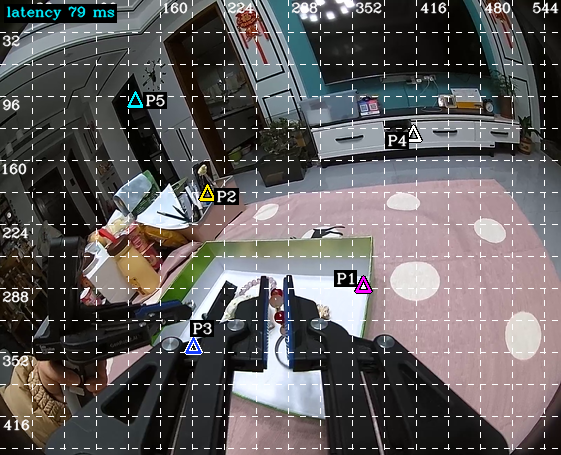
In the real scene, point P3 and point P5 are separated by 434.3 centimetres, point to point.
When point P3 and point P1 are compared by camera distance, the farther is point P1.
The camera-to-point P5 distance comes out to 272.6 centimetres.
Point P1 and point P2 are 46.4 centimetres apart.
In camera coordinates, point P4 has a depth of 134.0 centimetres.
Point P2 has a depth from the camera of 57.1 centimetres.
